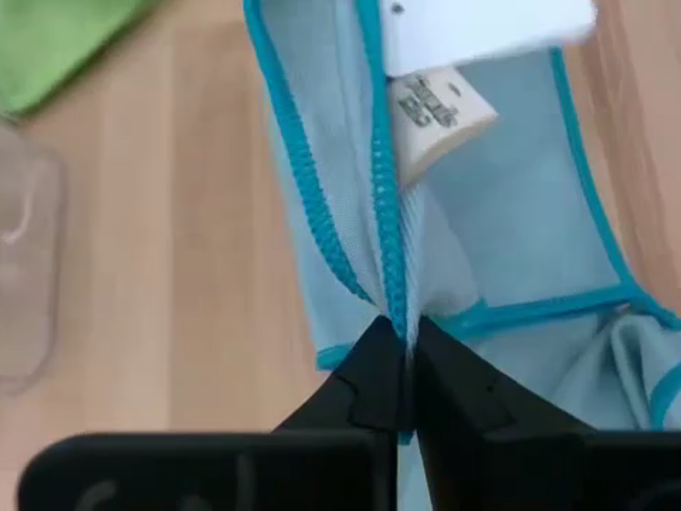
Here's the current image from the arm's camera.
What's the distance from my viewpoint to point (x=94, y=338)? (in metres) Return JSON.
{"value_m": 0.252}

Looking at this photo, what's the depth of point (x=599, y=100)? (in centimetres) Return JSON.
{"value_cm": 23.6}

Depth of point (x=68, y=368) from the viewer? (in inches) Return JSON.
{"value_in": 9.9}

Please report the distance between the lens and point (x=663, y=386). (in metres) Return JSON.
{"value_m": 0.183}

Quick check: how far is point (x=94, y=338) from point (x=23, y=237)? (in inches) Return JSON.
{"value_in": 3.1}

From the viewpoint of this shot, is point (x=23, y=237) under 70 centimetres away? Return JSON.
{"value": true}

